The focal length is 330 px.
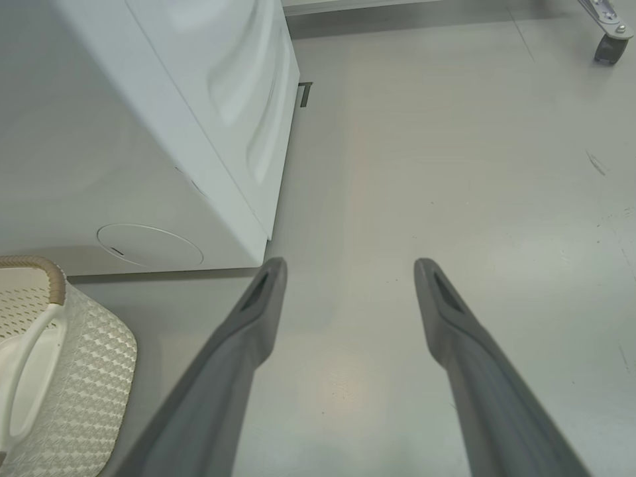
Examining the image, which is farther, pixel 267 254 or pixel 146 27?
pixel 267 254

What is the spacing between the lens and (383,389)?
31.2cm

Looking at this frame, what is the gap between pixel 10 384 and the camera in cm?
22.5

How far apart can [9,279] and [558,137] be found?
2.302 feet

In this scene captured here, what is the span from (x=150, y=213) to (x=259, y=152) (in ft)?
0.514

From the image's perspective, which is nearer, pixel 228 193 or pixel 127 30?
pixel 127 30

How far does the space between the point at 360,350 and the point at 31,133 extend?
1.076 ft

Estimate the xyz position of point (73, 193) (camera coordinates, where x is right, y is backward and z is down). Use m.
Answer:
(-0.209, -0.283, -0.038)

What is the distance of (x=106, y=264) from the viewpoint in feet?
1.310

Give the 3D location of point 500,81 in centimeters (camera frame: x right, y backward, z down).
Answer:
(31.5, -53.6, -27.1)

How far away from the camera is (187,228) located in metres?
0.323

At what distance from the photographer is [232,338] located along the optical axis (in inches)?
2.83

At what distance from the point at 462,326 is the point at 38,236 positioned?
426 mm

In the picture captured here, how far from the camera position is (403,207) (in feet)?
1.413

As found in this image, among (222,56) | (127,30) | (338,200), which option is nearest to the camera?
(127,30)

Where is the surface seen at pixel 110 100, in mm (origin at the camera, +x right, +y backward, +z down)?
(-127, -201, -85)

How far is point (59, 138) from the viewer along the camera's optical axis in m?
0.229

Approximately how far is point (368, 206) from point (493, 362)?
0.383 m

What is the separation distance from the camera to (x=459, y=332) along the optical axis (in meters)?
0.075

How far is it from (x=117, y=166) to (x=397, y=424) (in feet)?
1.055

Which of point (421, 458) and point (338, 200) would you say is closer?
point (421, 458)

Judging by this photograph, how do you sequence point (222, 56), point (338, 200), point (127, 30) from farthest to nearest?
point (338, 200), point (222, 56), point (127, 30)

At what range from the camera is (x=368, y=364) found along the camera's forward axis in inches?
12.92
